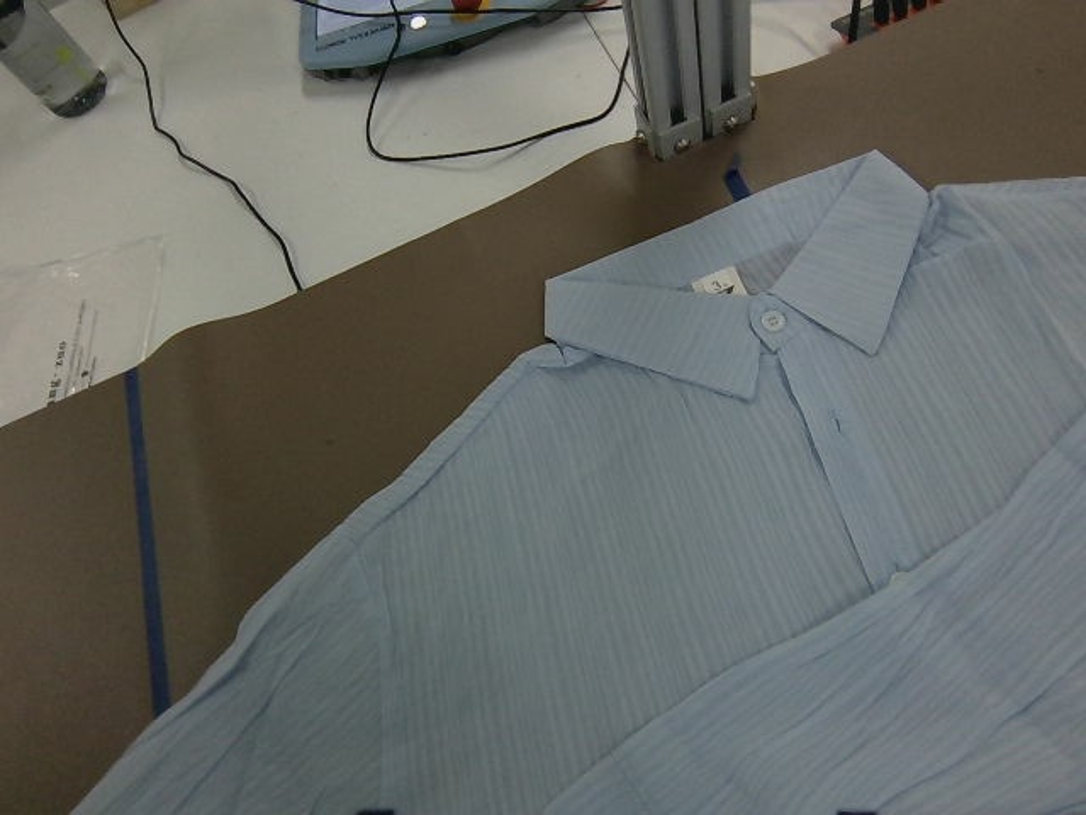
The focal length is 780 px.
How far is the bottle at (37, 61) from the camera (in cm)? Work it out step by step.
True span ≈ 6.7 cm
Opposite edges: (18, 79), (68, 35)
Apparent span = √((68 − 18)² + (79 − 35)²) = 67 px
Distance from the camera = focal length × true span / apparent span = 780 × 6.7 / 67 = 78.0 cm
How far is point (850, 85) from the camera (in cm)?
47.6
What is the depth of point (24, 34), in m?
0.755
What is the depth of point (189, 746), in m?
0.395
